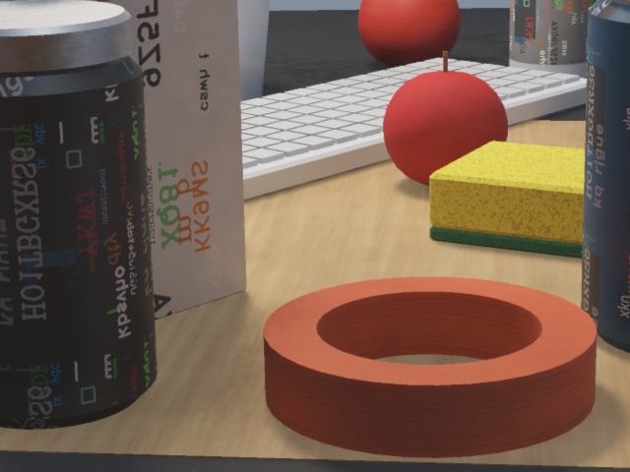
<question>Using depth, how far is the point at (422,353) from the point at (134,135) (mm)?</question>
<answer>approximately 141 mm</answer>
<question>Using depth, how far is the point at (248,230) from the point at (166,107) (mm)?</question>
<answer>approximately 148 mm</answer>
<question>Using depth, how far is the point at (55,54) from the point at (208,252) (mm)?</question>
<answer>approximately 168 mm</answer>
